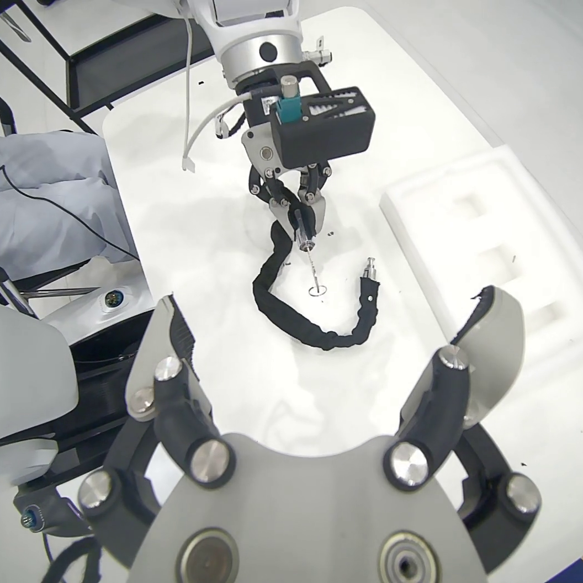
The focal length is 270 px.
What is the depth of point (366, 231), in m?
0.405
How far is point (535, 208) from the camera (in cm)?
35.4
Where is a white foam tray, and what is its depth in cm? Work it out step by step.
Location: (472, 223)
Edge pixels: (442, 167), (557, 370)
Span in the image = √((557 - 442)² + (370 - 167)²) = 233 px
Physical span ≈ 31.0 cm
Distance from the camera = focal length · physical span / span in the image = 270 · 31.0 / 233 = 35.9 cm
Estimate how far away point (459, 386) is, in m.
0.069
